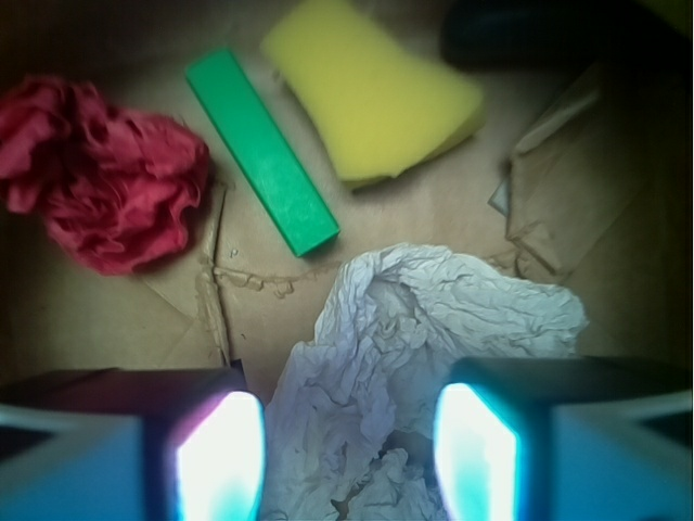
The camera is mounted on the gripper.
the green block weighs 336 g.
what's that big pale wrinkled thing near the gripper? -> it's a crumpled sheet of white paper.
Which is closest to the camera between the surface at [27, 251] and the crumpled red paper ball at [103, 174]? -> The crumpled red paper ball at [103, 174].
For my depth test, please say which of the green block at [260, 150] and the surface at [385, 213] is the farther object. -> The surface at [385, 213].
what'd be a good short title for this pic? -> colourful clutter seen from above
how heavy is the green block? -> 336 g
Range to the yellow sponge at [369, 98]? -> 0.098 m.
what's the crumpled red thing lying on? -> it's lying on brown cardboard.
Compared with the surface at [283, 177], is the surface at [124, 295] closer to the camera? (Y/N) -> N.
